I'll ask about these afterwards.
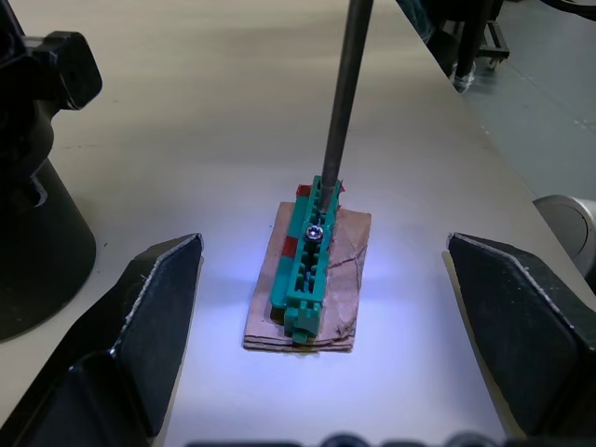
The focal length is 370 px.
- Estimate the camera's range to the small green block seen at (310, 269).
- 90 millimetres
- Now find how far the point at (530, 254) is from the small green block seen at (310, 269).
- 48 millimetres
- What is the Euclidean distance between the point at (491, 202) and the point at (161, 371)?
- 110 millimetres
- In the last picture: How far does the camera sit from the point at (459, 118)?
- 159 millimetres
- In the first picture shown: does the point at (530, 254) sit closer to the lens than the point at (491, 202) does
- yes
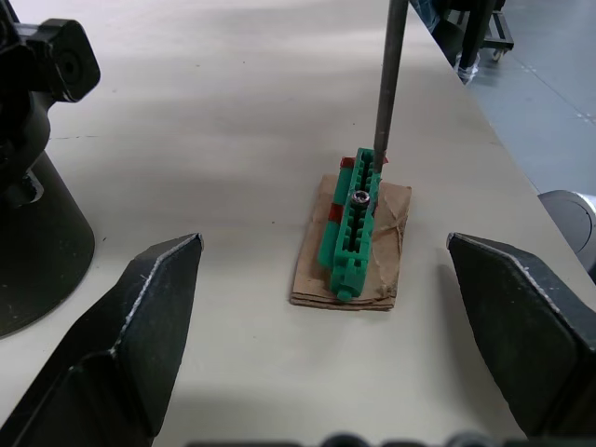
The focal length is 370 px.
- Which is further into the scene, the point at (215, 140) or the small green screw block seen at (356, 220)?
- the point at (215, 140)
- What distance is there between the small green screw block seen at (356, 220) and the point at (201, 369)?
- 52 millimetres
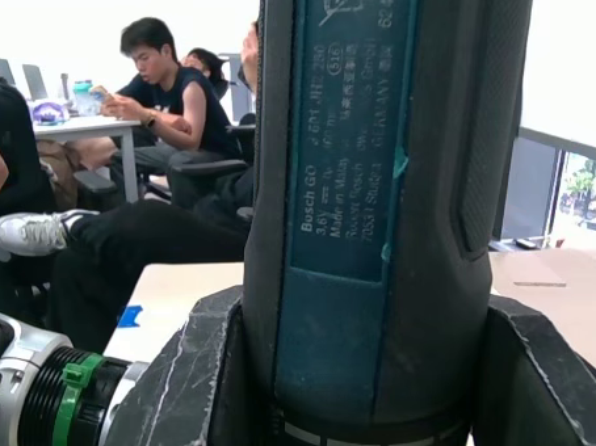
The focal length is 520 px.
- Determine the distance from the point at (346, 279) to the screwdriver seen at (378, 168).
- 14 millimetres
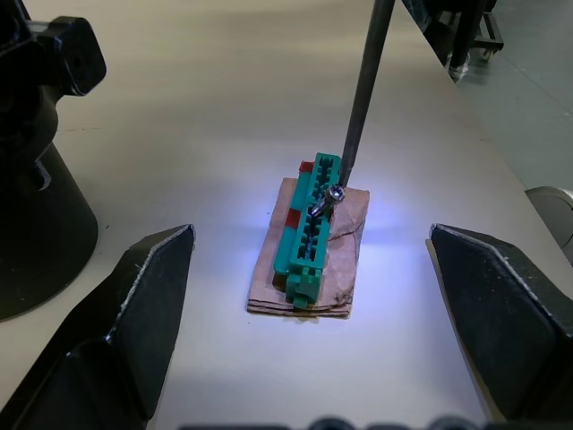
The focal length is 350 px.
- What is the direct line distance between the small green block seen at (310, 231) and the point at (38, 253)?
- 69 millimetres
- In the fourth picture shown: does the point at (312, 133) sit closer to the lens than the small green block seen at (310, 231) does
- no
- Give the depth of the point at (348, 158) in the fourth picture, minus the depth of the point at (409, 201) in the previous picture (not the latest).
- 29 millimetres
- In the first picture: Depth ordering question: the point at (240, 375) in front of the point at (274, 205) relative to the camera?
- yes
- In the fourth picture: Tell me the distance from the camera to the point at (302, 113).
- 152 millimetres
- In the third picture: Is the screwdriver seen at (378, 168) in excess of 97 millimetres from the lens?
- no
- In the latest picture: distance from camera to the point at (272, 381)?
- 79 millimetres
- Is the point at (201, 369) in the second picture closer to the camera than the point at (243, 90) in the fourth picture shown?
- yes
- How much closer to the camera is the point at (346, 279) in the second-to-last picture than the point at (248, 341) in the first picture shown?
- 22 millimetres
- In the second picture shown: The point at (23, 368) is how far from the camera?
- 83 millimetres
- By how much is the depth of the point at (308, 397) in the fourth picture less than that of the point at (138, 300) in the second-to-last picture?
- 459 millimetres
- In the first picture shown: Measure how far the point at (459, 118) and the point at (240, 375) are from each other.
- 139 millimetres
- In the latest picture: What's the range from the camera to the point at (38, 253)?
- 87 millimetres
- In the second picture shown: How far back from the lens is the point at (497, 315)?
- 75 millimetres
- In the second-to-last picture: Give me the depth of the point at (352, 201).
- 63 millimetres
